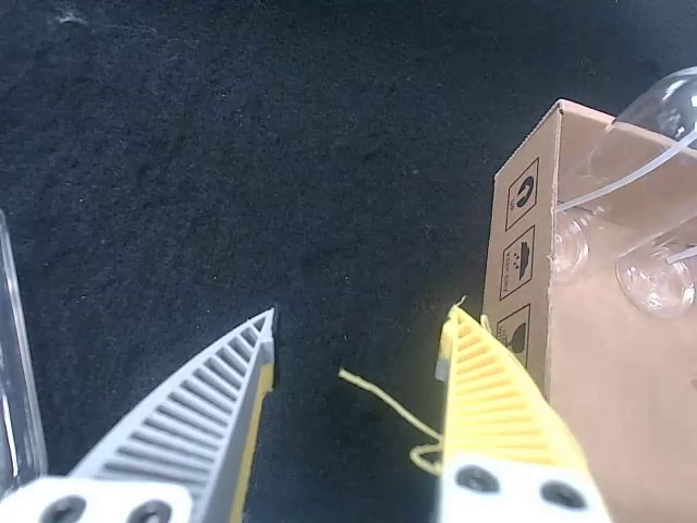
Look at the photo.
The front-to-back separation from the point at (455, 380) back to the point at (449, 199) is 11 centimetres.
From the look of it, the point at (425, 25) is 27 centimetres from the camera.
The direct distance between the point at (449, 199) and the point at (148, 168) works out to 13 centimetres.
The camera is separated from the point at (317, 187) by 21 centimetres.
Seen from the camera, the point at (148, 168) lies at a depth of 20 centimetres.
In terms of distance to the camera, between the point at (432, 43) and the point at (504, 222) the larger belongs to the point at (432, 43).
The straight-line distance between the point at (425, 25) and the point at (455, 380) is 22 centimetres.
